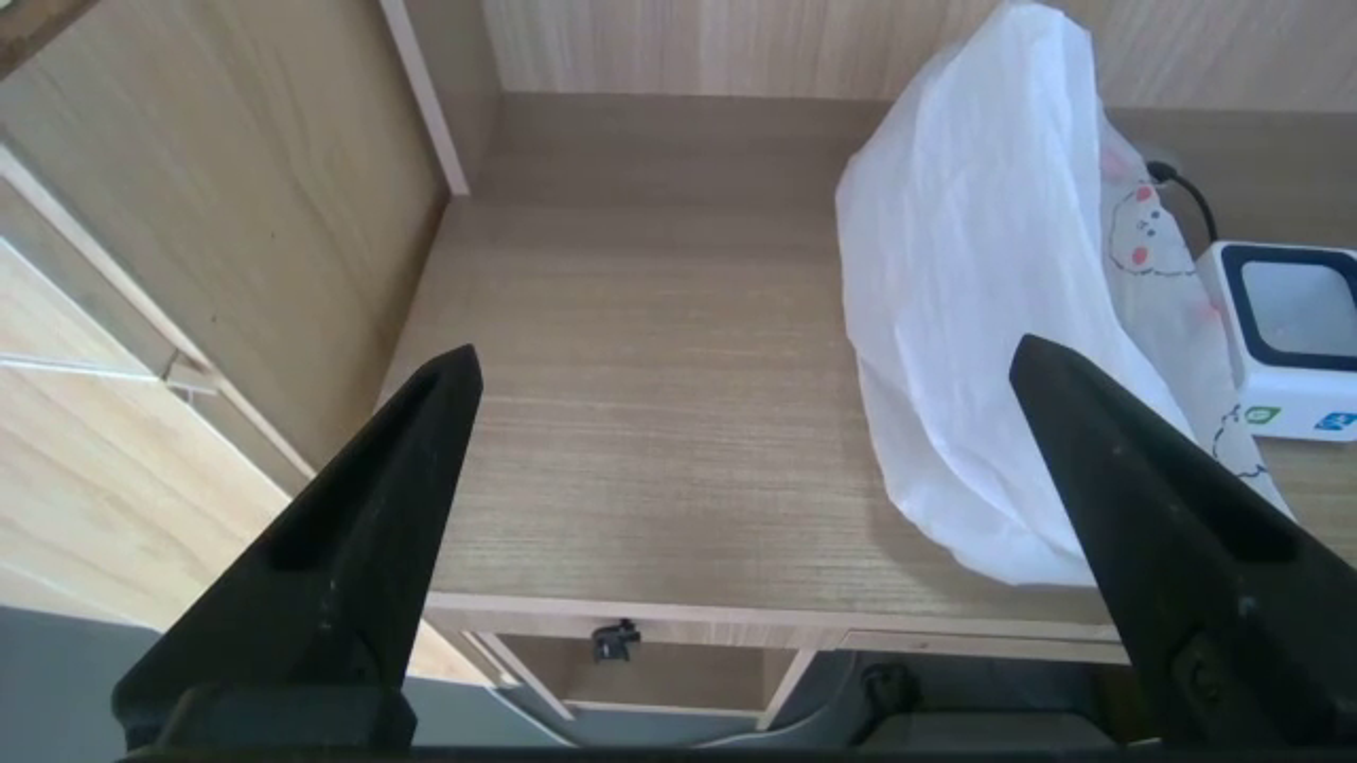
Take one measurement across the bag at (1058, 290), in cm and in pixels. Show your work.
True size ≈ 21.4 cm
Edge pixels: (859, 362), (1184, 245)
Size in the image = √((1184 − 859)² + (362 − 245)²) = 345 px
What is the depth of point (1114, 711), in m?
0.94
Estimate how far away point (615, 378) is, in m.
0.46
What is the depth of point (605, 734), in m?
0.97
